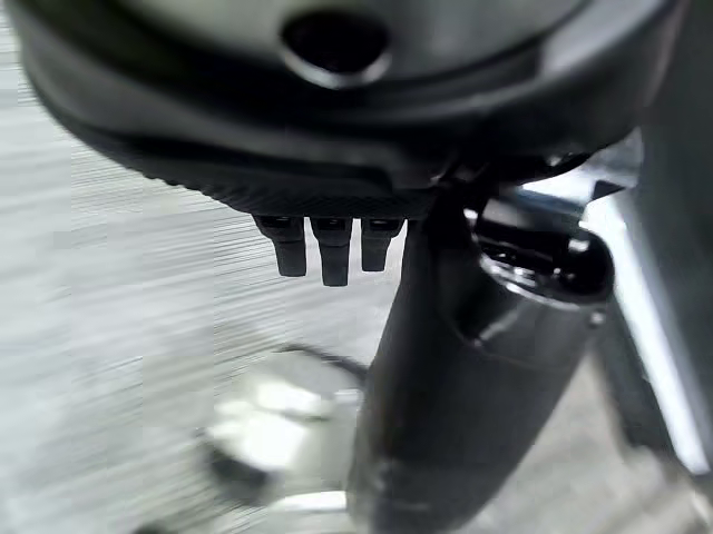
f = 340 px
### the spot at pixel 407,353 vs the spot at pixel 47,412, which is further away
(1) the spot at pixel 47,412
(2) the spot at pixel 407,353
(1)

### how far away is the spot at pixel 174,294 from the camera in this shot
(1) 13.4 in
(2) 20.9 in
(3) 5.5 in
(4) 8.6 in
(2)

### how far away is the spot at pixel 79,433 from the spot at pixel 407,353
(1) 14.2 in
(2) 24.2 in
(2)

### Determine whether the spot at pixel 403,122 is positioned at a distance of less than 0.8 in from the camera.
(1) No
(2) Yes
(1)

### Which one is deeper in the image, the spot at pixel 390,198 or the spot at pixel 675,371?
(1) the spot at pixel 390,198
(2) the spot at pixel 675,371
(2)

